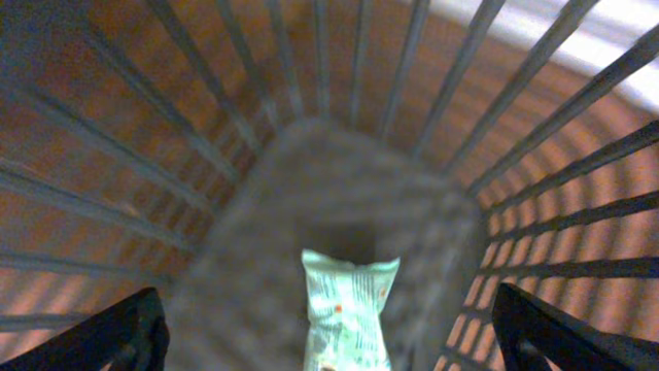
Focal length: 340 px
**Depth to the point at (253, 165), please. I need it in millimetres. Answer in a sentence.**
From the viewpoint of this photo, the point at (253, 165) is 361 mm away.

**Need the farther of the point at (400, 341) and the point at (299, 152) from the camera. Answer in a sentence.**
Ranking the point at (400, 341) and the point at (299, 152) by depth, the farther comes out as the point at (299, 152).

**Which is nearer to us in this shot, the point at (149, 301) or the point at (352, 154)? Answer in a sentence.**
Of the point at (149, 301) and the point at (352, 154), nearest the camera position is the point at (149, 301).

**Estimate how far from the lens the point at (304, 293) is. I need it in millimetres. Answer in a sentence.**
Measured from the camera, the point at (304, 293) is 326 mm away.

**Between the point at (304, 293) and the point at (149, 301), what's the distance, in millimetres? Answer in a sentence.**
A string stretched from the point at (304, 293) to the point at (149, 301) would measure 246 mm.

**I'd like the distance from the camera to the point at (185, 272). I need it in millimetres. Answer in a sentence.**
The camera is separated from the point at (185, 272) by 327 mm.

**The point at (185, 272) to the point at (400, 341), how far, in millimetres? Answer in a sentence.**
The distance separating the point at (185, 272) and the point at (400, 341) is roughly 216 mm.

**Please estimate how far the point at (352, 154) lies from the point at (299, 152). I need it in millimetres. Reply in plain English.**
Straight-line distance, the point at (352, 154) to the point at (299, 152): 60 mm.

